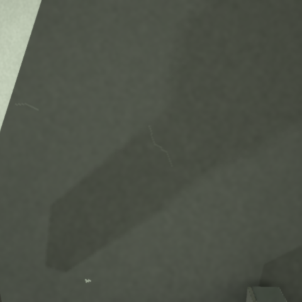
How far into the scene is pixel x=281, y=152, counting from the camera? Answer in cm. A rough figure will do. 7 centimeters
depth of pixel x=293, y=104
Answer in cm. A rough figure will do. 7 centimeters
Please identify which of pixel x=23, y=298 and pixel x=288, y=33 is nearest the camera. pixel x=288, y=33
